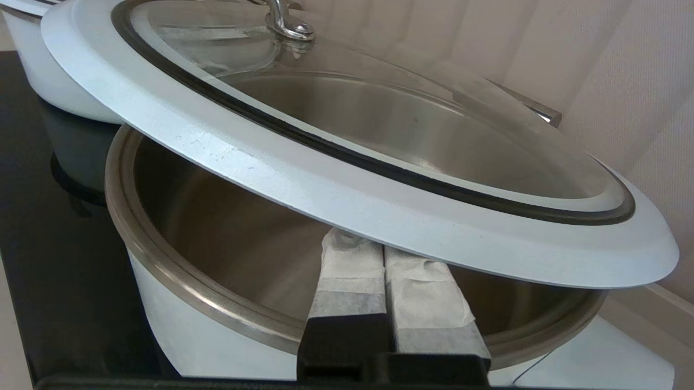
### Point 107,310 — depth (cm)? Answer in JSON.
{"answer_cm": 22.6}

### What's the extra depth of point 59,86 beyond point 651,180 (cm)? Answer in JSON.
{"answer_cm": 6.6}

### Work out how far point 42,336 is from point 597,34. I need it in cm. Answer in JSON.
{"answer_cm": 48.4}

